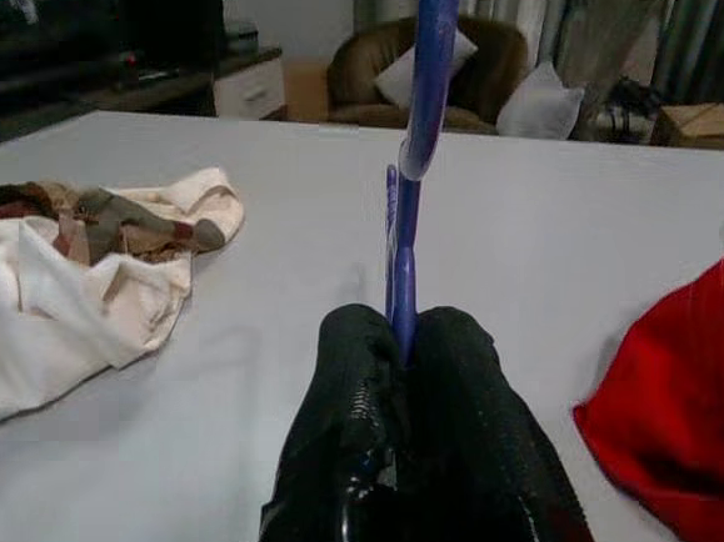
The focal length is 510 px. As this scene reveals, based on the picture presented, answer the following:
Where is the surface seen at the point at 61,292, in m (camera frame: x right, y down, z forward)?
(-0.161, 0.012, 0.267)

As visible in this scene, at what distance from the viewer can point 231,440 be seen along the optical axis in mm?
259

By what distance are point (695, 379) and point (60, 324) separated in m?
0.321

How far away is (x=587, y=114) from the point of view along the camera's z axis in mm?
1209

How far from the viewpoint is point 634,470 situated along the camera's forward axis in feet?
0.743

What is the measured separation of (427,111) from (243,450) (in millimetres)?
222

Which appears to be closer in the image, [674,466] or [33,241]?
[674,466]

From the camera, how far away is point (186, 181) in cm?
47.6

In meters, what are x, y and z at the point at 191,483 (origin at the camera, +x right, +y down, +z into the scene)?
(-0.082, 0.102, 0.238)

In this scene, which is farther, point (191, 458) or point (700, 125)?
point (700, 125)

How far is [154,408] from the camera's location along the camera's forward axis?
10.97 inches

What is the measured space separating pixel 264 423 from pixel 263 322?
8.9cm

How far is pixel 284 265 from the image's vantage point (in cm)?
40.7

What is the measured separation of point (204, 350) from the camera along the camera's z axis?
12.60 inches

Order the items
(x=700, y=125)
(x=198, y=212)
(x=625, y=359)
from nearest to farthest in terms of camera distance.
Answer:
(x=625, y=359) → (x=198, y=212) → (x=700, y=125)

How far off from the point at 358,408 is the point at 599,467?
222 mm

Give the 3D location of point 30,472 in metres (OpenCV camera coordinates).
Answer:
(-0.164, 0.100, 0.246)

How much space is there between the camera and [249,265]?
40.8cm

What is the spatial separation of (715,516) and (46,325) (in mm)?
318

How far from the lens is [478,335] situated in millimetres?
86

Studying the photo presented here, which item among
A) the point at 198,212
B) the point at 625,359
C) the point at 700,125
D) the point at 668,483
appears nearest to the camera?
the point at 668,483

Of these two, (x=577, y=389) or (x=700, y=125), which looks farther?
(x=700, y=125)

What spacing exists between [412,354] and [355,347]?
1.8cm
